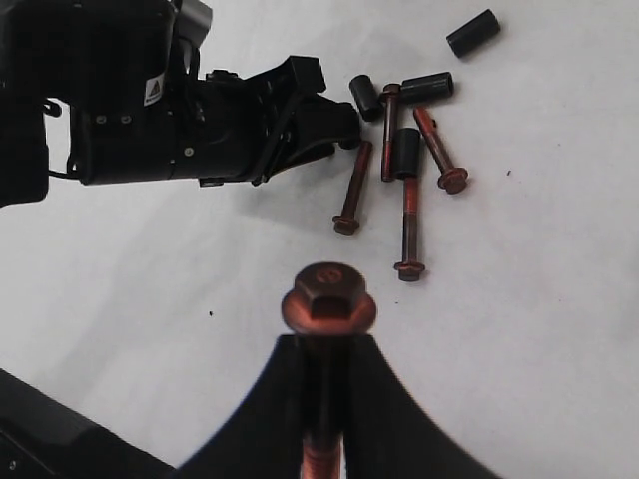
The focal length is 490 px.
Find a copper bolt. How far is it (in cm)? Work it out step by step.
Position in the image: (389, 97)
Endpoints: (384, 180), (391, 84)
Apparent size = √((391 - 384)² + (180 - 84)²) = 96 px
Actual size ≈ 7.3 cm
Depth = focal length · actual size / apparent size = 490 · 7.3 / 96 = 37.3 cm
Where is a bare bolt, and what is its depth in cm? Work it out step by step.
Position in the image: (409, 269)
Endpoints: (409, 177), (409, 281)
Apparent size = 281 - 177 = 104 px
Actual size ≈ 7.4 cm
Depth = focal length · actual size / apparent size = 490 · 7.4 / 104 = 34.9 cm
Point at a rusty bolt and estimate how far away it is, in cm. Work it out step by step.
Position in the image: (329, 303)
Endpoints: (329, 262), (329, 335)
Apparent size = 335 - 262 = 73 px
Actual size ≈ 1.5 cm
Depth = focal length · actual size / apparent size = 490 · 1.5 / 73 = 10.1 cm
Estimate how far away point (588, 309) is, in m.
0.275
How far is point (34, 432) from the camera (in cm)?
46.9
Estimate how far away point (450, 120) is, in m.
0.350
